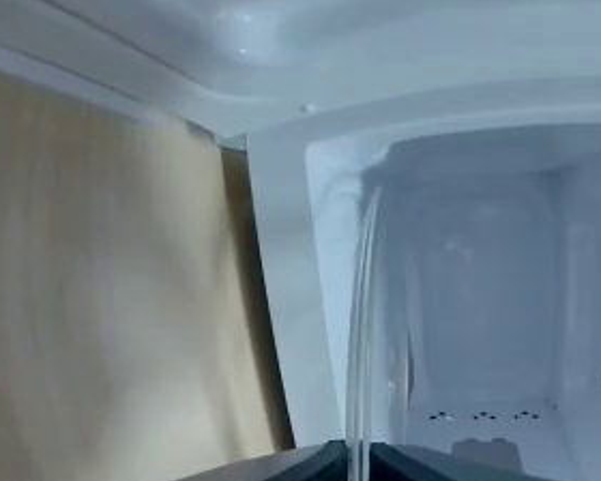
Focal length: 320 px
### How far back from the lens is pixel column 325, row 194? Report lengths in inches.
Maybe 5.8 in.

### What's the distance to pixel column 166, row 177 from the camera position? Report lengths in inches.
It's roughly 5.0 in from the lens.

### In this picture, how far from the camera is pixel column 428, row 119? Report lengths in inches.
Its depth is about 4.5 in.

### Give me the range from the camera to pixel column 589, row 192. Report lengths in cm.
It's 22.7 cm away.

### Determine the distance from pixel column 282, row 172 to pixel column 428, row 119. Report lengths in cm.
6.2 cm

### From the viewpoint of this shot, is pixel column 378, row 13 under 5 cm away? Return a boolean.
false

